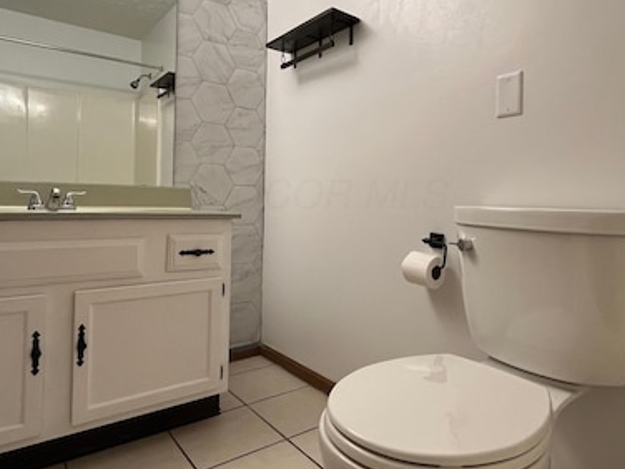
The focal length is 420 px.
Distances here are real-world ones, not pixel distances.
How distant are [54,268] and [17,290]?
0.10 meters

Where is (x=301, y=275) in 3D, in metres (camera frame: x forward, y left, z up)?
(1.93, 0.04, -0.17)

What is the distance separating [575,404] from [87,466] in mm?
1385

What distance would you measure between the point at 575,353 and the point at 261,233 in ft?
5.24

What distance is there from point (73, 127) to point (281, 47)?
3.08 ft

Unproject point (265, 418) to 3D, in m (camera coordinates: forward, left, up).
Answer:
(1.64, 0.16, -0.67)

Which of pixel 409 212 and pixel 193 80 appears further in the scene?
pixel 193 80

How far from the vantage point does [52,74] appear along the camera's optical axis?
5.49 feet

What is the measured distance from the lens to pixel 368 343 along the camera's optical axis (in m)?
1.60

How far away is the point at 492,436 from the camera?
0.66 m

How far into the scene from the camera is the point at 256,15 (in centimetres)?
207

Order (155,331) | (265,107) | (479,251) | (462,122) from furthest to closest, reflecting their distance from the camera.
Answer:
(265,107) > (155,331) > (462,122) > (479,251)

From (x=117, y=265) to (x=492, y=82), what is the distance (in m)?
1.24

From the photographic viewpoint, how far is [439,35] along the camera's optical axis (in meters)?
1.25

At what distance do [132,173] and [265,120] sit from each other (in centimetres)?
70

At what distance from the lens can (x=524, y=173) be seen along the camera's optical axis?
107cm

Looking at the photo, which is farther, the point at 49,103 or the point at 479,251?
the point at 49,103

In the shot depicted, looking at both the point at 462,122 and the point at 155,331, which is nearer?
the point at 462,122

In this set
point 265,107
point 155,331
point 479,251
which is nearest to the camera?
point 479,251

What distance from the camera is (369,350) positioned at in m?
1.59

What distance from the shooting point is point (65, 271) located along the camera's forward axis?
1.26 metres

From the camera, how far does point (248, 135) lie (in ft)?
6.92

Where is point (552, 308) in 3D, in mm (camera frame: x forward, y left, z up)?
(872, -514, -152)
